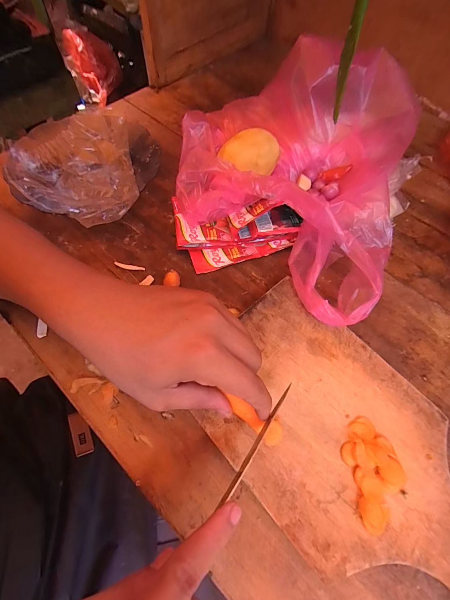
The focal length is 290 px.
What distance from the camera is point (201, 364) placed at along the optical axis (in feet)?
0.569

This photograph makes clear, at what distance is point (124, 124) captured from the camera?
0.383 m

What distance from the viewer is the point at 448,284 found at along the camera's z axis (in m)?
0.332

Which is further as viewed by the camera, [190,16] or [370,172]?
[190,16]

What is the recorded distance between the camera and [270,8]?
528mm

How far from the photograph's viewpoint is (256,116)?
0.365m

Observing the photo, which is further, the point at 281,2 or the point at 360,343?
the point at 281,2

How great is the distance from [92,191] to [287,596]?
39.0cm

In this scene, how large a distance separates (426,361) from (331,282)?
0.121 m

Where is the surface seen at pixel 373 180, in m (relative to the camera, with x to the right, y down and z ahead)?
(0.163, -0.131, 0.315)

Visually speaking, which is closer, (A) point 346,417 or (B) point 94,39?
(A) point 346,417

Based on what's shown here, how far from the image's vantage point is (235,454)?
0.231 meters

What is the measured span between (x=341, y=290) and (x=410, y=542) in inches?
8.09

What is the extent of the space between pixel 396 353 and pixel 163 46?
0.542 meters

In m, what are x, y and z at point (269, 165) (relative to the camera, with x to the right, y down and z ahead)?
(0.052, -0.157, 0.334)

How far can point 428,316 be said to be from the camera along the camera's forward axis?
312mm

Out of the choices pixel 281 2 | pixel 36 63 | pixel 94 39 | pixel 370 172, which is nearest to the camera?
pixel 370 172

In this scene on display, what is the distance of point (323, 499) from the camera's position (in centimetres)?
21.9

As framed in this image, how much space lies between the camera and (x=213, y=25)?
486 millimetres

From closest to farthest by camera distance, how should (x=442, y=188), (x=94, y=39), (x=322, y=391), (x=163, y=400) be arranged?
(x=163, y=400)
(x=322, y=391)
(x=442, y=188)
(x=94, y=39)

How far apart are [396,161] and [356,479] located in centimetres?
32.8

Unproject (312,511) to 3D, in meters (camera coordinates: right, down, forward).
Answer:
(0.065, 0.158, 0.214)

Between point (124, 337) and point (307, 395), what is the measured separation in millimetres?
167
